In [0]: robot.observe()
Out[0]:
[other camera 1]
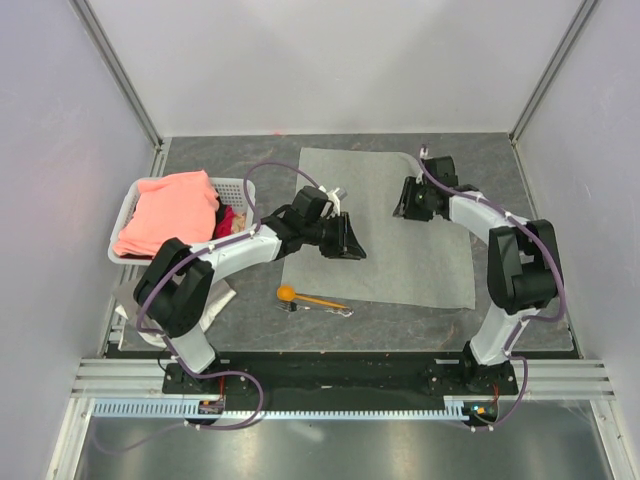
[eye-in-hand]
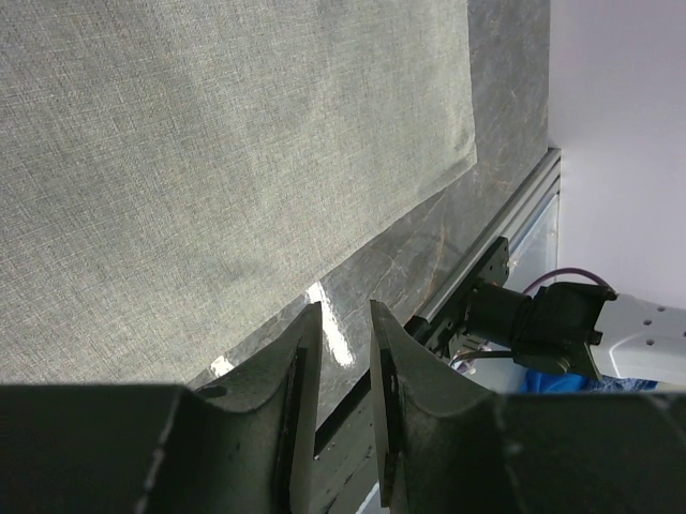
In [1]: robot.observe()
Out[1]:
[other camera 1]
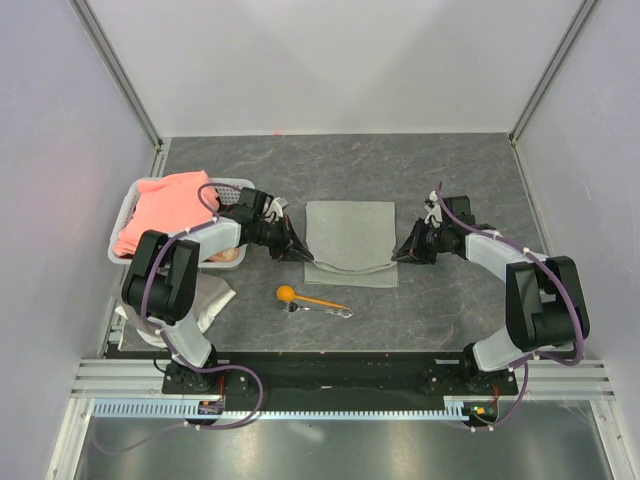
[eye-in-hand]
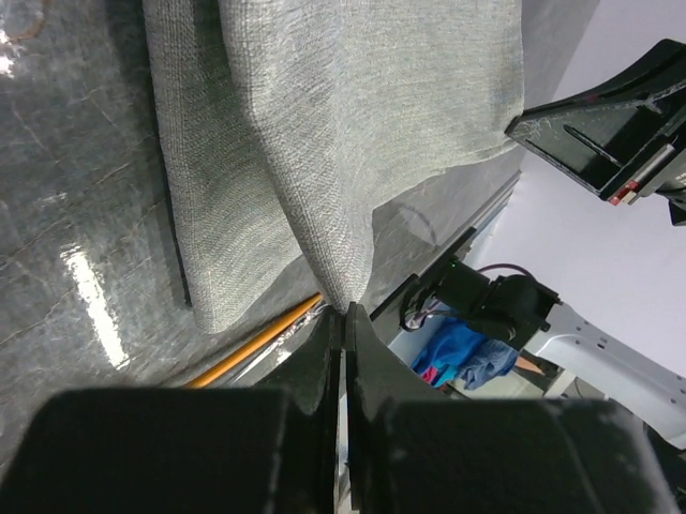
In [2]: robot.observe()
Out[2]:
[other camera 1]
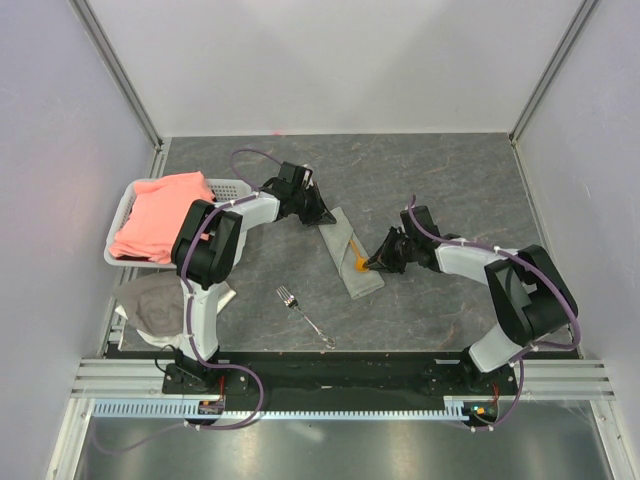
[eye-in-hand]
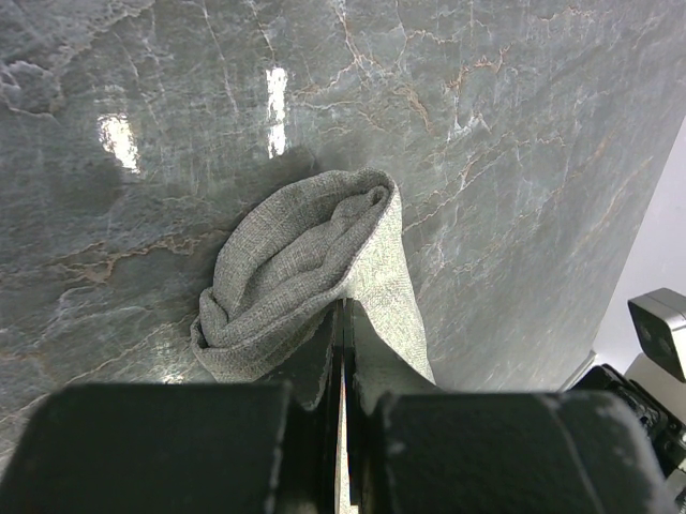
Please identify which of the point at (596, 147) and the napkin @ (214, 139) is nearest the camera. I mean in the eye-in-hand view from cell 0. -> The napkin @ (214, 139)
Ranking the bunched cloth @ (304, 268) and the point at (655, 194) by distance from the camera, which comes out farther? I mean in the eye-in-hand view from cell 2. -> The point at (655, 194)
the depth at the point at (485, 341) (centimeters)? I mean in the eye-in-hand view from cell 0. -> 51.2 centimetres
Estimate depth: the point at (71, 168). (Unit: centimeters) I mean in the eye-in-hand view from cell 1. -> 11.1 centimetres
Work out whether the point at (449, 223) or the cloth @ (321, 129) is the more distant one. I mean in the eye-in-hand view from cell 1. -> The point at (449, 223)
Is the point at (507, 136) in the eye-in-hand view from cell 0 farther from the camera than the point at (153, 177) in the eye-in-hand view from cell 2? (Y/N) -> Y
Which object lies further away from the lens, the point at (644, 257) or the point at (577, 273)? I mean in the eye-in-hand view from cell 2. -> The point at (644, 257)
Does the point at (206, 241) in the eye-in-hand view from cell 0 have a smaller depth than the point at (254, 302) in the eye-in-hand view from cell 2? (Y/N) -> N
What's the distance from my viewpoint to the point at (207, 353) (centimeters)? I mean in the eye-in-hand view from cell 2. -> 11.8 centimetres
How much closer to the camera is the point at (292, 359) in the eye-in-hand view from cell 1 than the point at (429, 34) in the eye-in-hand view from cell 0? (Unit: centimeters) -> 22.9 centimetres
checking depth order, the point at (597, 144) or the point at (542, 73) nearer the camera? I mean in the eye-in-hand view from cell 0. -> The point at (542, 73)
